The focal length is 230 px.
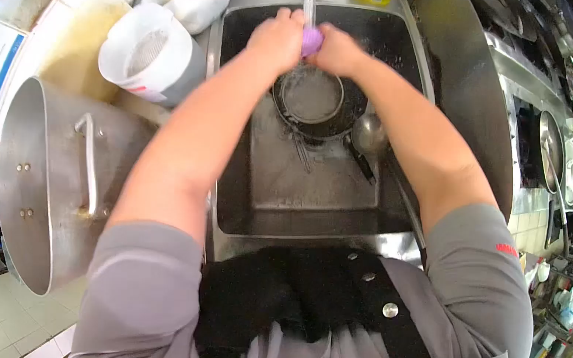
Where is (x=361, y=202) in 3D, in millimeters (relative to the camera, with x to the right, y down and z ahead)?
(242, 73, 697)

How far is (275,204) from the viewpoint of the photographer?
2.276 ft

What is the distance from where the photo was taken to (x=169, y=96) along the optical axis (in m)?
0.340

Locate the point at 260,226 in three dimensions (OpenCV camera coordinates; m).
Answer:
(-0.080, 0.146, 0.688)

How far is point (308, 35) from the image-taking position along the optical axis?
1.079ft

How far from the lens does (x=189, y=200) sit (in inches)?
7.86

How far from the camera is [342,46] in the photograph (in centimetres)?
30.8

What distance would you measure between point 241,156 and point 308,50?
42.2 centimetres

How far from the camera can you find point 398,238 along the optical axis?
16.17 inches

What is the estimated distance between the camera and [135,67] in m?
0.300

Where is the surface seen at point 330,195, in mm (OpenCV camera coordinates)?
(137, 52, 701)

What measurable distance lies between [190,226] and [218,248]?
0.787 ft

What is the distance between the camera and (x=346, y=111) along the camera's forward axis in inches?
24.18

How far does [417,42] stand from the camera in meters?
0.387
